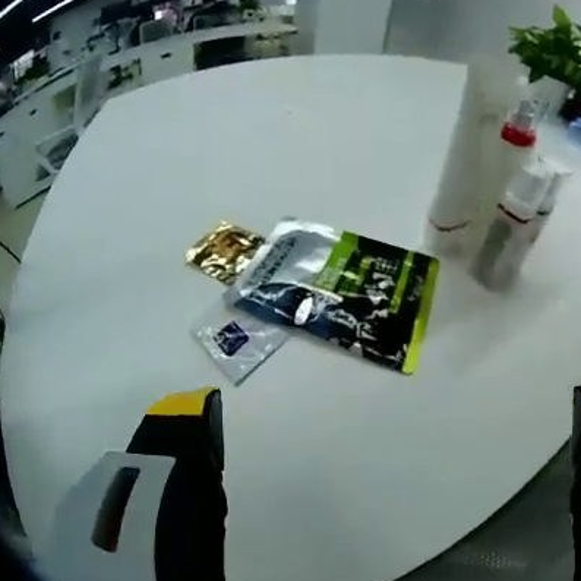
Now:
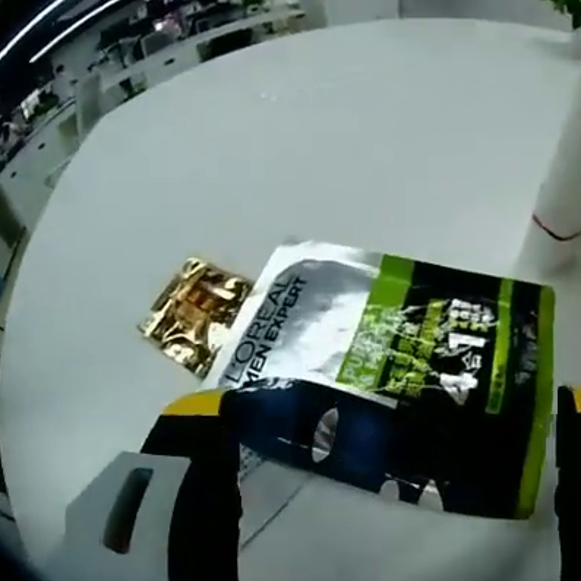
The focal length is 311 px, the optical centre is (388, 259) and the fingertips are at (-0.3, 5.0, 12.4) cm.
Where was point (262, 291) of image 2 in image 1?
[271, 243]
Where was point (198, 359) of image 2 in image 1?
[227, 275]
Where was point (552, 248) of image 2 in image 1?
[440, 235]
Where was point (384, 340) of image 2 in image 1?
[339, 271]
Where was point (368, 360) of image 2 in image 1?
[329, 278]
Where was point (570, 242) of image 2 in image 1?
[450, 232]
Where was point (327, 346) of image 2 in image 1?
[308, 270]
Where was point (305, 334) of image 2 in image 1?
[297, 263]
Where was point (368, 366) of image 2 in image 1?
[329, 281]
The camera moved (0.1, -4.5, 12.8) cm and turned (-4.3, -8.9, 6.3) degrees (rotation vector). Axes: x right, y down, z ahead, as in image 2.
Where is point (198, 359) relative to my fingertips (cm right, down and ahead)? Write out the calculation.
In image 1: (227, 275)
Lens distortion: too large to triangulate
Depth by eye ≈ 13.4 cm
Right of the camera ≈ -10.0 cm
Down from the camera ≈ 5.2 cm
From the fingertips = (right, down, depth) − fingertips = (-10.0, 5.2, 13.4) − (-0.3, 5.0, 12.4) = (-9.7, 0.2, 1.0) cm
Between the fingers? no
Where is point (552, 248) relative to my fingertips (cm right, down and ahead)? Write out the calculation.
In image 1: (440, 235)
Lens distortion: too large to triangulate
Depth by eye ≈ 14.3 cm
Right of the camera ≈ 8.4 cm
Down from the camera ≈ -0.6 cm
From the fingertips = (right, down, depth) − fingertips = (8.4, -0.6, 14.3) − (-0.3, 5.0, 12.4) = (8.7, -5.6, 1.9) cm
Between the fingers? no
